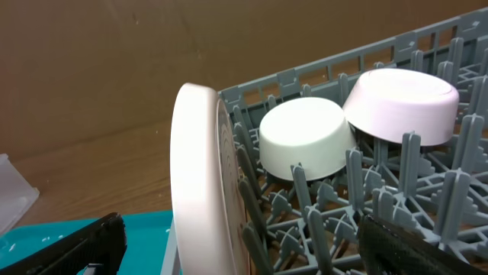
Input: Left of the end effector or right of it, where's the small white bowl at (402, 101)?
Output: right
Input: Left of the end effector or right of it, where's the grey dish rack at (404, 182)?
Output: right
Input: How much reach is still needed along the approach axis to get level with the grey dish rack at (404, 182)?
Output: 135 mm
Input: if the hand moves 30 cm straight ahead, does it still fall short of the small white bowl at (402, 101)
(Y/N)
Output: N
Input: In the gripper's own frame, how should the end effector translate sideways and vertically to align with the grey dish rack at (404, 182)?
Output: right: 163 mm, down: 74 mm
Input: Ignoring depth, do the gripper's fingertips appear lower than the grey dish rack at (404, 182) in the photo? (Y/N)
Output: Y
